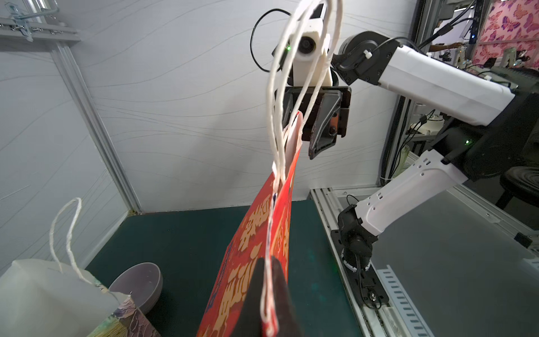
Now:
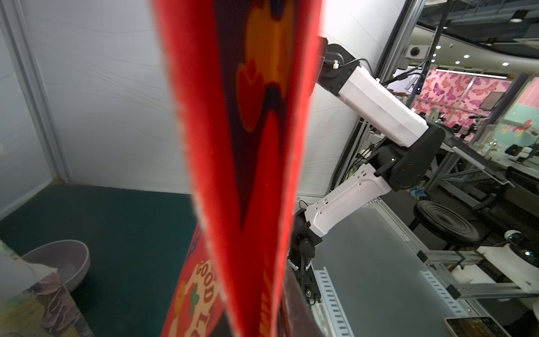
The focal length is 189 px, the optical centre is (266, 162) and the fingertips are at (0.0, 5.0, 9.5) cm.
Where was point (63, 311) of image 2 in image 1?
[142, 329]
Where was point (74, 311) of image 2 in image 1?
[150, 329]
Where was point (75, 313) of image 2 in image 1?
[151, 330]
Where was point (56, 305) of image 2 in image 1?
[135, 326]
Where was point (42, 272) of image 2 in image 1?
[122, 299]
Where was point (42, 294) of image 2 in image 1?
[123, 317]
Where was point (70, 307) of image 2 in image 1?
[146, 326]
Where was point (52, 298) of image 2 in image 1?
[131, 320]
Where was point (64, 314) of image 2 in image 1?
[143, 333]
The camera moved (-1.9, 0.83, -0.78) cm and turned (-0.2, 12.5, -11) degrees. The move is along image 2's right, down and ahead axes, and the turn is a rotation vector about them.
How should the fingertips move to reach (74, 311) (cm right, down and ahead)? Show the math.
In image 1: (150, 329)
Lens distortion: small, but non-square pixels can throw off triangulation
Depth ≈ 20.3 cm
Right of the camera ≈ -20.7 cm
Down from the camera ≈ 15.1 cm
From the fingertips = (right, down, depth) − fingertips = (-20.7, 15.1, 20.3) − (0.0, 5.0, 9.5) = (-20.7, 10.1, 10.8) cm
Would closing now pinch that exact spot? no
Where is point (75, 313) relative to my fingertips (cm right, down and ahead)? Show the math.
In image 1: (151, 330)
Lens distortion: small, but non-square pixels can throw off triangulation
Depth ≈ 20.5 cm
Right of the camera ≈ -20.8 cm
Down from the camera ≈ 15.4 cm
From the fingertips = (right, down, depth) − fingertips = (-20.8, 15.4, 20.5) − (0.0, 5.0, 9.5) = (-20.8, 10.4, 11.0) cm
Would closing now pinch that exact spot? no
